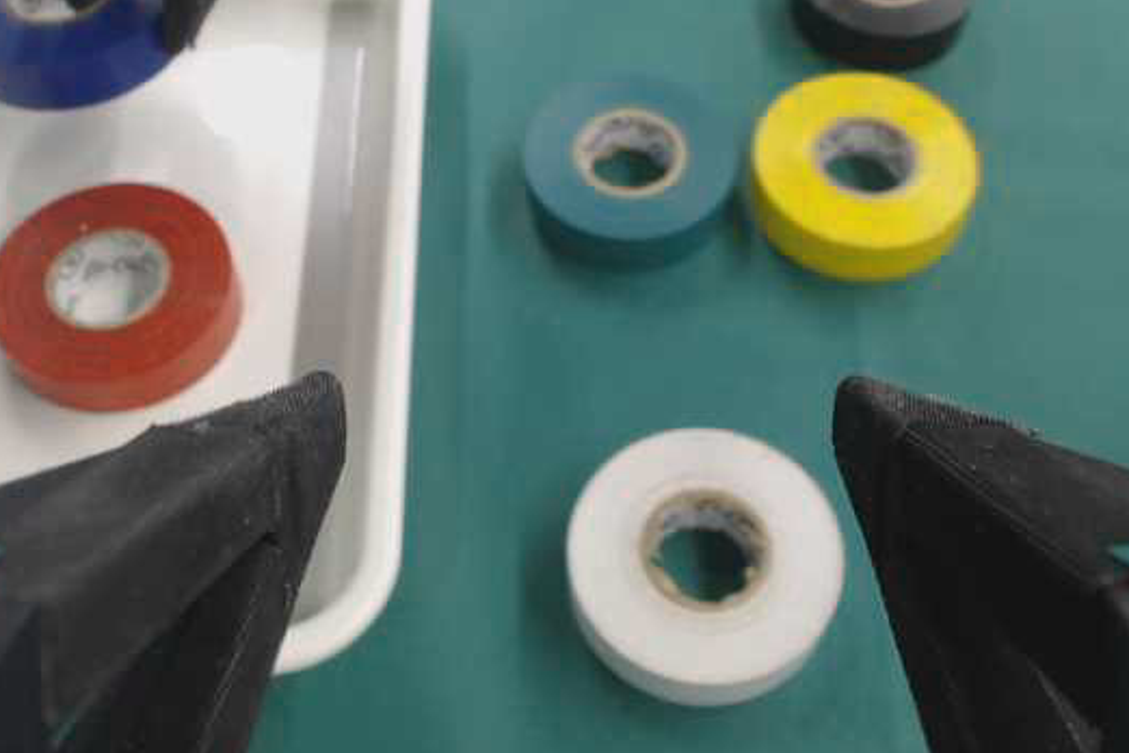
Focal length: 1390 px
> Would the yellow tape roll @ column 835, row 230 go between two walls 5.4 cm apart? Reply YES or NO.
NO.
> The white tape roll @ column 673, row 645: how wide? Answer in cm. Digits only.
7.6
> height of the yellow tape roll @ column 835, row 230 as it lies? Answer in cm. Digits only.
2.1
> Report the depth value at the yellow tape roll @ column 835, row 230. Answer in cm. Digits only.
45.0
